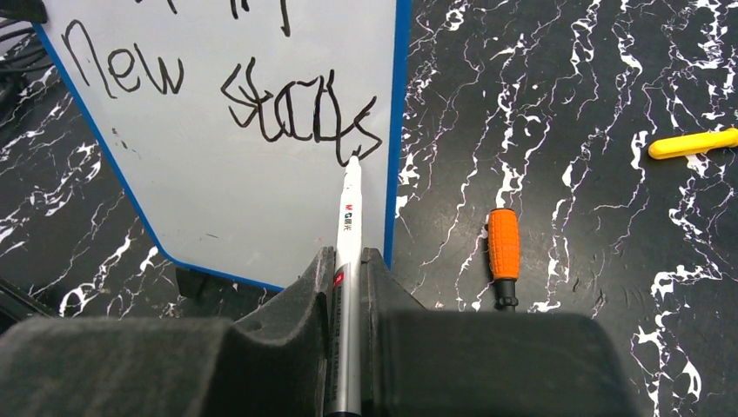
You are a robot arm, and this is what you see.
Give me the depth of the spot at pixel (627, 26). Answer in a sentence. -> That's 467 mm.
Tell me how far into the scene the spot at pixel (506, 48) sits, measured from the camera. Tell me briefly. -> Close to 465 mm.
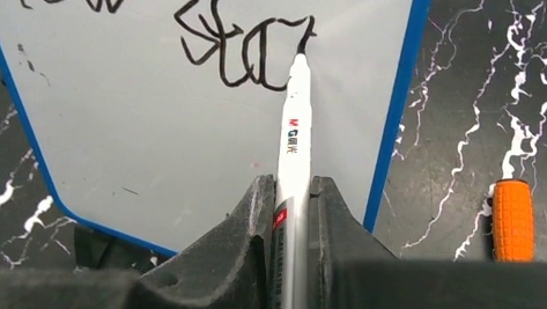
Give me the depth of the spot at pixel (260, 79). Answer in a sentence. -> That's 213 mm.
Tell me how far into the scene the spot at pixel (44, 144) sits, measured from the camera. Tell me briefly. -> Close to 309 mm.
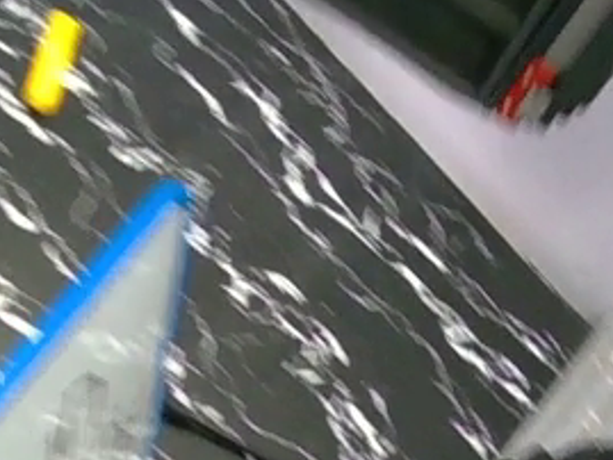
Give me the depth of the spot at pixel (144, 438). Answer in a sentence. -> That's 419 mm.
Tell me how far into the scene the spot at pixel (582, 404) sits, measured from the camera. Tell me briefly. -> Close to 800 mm.
